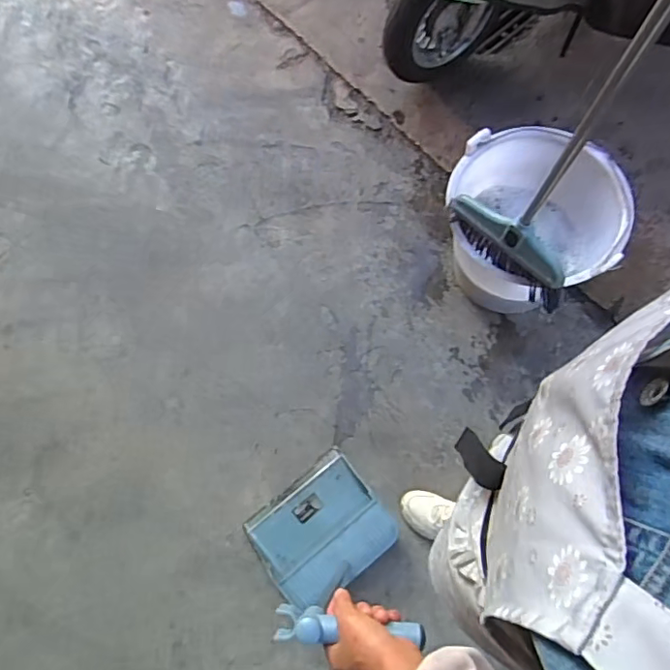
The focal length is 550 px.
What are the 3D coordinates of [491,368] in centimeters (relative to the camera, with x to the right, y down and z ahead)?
(38.5, 8.2, 136.0)

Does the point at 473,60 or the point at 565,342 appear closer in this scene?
the point at 565,342

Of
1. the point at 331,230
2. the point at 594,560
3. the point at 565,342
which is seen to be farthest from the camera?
the point at 331,230

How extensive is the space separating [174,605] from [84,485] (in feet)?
1.162

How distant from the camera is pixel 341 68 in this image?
1651mm

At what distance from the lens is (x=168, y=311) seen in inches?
57.16

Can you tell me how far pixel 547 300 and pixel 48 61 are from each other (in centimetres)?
162.5

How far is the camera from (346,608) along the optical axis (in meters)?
0.551

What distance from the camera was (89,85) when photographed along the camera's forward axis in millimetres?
1678

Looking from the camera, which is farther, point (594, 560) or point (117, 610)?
point (117, 610)

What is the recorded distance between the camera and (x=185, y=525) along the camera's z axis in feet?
4.192

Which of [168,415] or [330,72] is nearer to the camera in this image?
[168,415]

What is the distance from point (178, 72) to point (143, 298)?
73.7 centimetres

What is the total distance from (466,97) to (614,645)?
5.177 ft

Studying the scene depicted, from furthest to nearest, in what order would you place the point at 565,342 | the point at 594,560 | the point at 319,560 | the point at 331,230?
the point at 331,230 > the point at 565,342 > the point at 319,560 > the point at 594,560

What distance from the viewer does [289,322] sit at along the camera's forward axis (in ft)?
4.718

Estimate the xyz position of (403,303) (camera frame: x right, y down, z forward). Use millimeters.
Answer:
(176, -81, 1423)

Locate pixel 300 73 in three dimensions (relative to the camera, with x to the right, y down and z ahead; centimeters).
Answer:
(-10.3, -78.6, 165.8)

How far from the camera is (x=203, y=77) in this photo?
65.65 inches

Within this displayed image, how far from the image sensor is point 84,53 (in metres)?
1.711

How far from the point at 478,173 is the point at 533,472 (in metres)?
1.120

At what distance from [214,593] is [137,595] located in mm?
180

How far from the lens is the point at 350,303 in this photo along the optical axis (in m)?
1.441
